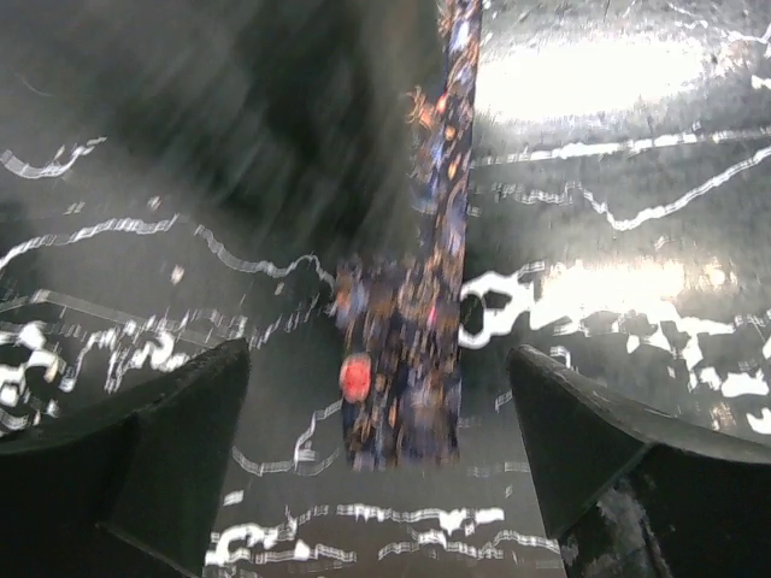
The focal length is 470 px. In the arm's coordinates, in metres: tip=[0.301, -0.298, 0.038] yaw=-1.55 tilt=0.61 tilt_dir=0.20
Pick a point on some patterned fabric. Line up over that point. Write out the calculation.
Patterned fabric: pixel (398, 310)
Going straight down, the gripper lands at: (381, 354)
Gap right in the picture ≈ 0.006 m
Gap up in the picture ≈ 0.017 m
Picture right, in the arm's axes = (cos(yaw), sin(yaw)) = (cos(-1.55), sin(-1.55)) = (0.021, -1.000)
Picture up, in the arm's axes = (-sin(yaw), cos(yaw)) = (1.000, 0.021)
Move = gap right × picture right + gap up × picture up = 0.006 × (0.021, -1.000) + 0.017 × (1.000, 0.021) = (0.017, -0.006) m
Goal = tip + move = (0.301, -0.298) + (0.017, -0.006) = (0.318, -0.304) m
Length of the move = √(0.017² + (-0.006)²) = 0.018 m
Lined up to begin with (within 0.02 m)? 0.018 < 0.02, so yes
